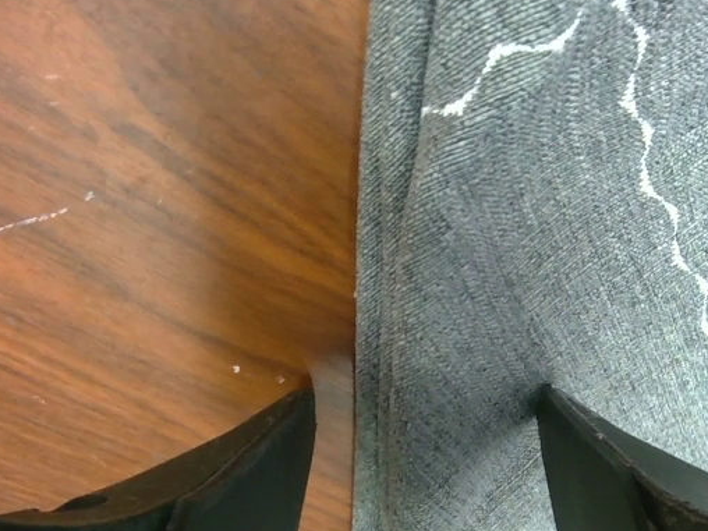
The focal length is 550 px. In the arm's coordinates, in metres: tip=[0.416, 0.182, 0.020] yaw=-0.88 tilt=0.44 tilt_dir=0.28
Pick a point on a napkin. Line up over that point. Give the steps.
Napkin: pixel (558, 199)
Spot straight below the gripper: (424, 399)
Error right in the image ≈ 0.027 m
Error up in the image ≈ 0.056 m
Image right, in the arm's axes = (cos(yaw), sin(yaw)) = (cos(-0.88), sin(-0.88)) = (0.637, -0.771)
Image up, in the arm's axes = (-sin(yaw), cos(yaw)) = (0.771, 0.637)
Move = error right × image right + error up × image up = 0.027 × (0.637, -0.771) + 0.056 × (0.771, 0.637) = (0.060, 0.015) m
New position = tip + move = (0.416, 0.182) + (0.060, 0.015) = (0.476, 0.197) m
Length of the move = √(0.060² + 0.015²) = 0.062 m
Lined up to begin with (within 0.02 m)? 0.062 ≥ 0.02, so no
